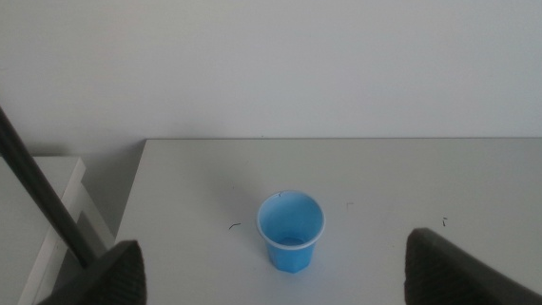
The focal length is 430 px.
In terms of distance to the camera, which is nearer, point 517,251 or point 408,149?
point 517,251

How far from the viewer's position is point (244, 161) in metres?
0.614

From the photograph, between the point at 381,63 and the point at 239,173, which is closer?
the point at 381,63

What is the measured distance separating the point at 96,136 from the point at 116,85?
0.111m

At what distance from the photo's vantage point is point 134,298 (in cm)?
10.8

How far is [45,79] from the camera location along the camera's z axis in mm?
578

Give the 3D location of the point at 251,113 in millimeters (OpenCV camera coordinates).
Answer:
(-28, -55, 609)

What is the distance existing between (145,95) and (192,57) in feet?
0.323

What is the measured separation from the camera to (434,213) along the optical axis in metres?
0.539

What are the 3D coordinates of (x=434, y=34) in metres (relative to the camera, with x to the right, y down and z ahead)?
(0.191, -0.139, 0.512)

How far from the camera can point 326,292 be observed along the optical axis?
47.1 cm

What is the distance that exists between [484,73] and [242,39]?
306 mm

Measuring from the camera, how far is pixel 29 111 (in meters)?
0.622

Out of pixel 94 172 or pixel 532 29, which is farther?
pixel 94 172

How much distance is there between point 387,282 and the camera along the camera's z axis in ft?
1.562

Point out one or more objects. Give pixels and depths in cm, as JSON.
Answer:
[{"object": "thin dark rod", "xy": [14, 145], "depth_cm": 35.0}, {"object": "cup", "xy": [290, 231], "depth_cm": 50.6}]

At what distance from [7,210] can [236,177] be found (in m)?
0.304

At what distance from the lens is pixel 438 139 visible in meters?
0.630
